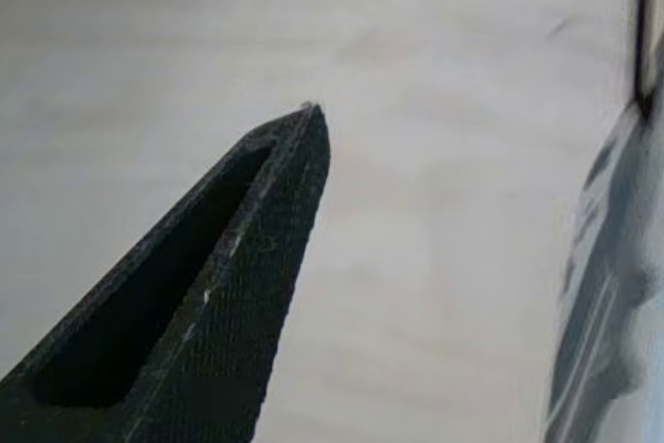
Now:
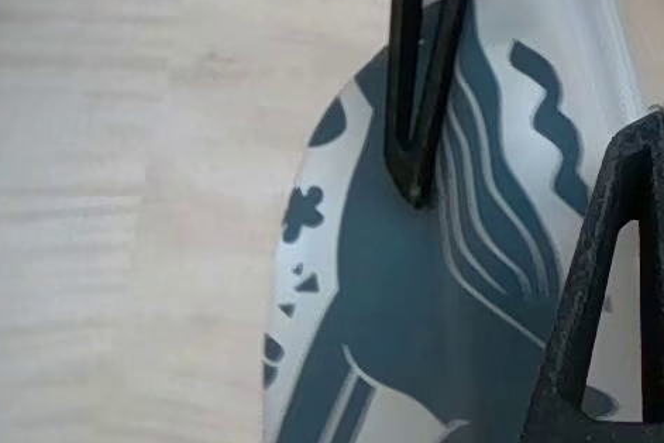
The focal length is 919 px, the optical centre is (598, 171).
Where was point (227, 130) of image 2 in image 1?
[384, 104]
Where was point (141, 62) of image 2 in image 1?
[309, 43]
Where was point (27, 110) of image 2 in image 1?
[213, 88]
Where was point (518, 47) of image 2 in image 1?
moved
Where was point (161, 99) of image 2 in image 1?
[326, 76]
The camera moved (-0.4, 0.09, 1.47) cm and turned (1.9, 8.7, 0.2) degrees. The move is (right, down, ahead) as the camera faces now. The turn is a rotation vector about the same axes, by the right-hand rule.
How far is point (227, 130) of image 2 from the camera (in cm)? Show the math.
Same point in image 1: (384, 104)
Lens distortion: small
Without the rotation = (384, 104) rotated by (-1.9, -8.7, -0.2) degrees = (231, 133)
Disparity in x = 231 - 227 = 4 px, too small to triangulate
Depth by eye ≈ 32.7 cm
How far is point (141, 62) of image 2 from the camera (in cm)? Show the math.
Same point in image 1: (309, 43)
Lens distortion: small
Without the rotation = (309, 43) rotated by (-1.9, -8.7, -0.2) degrees = (148, 68)
Disparity in x = 148 - 141 = 7 px, too small to triangulate
Depth by eye ≈ 33.2 cm
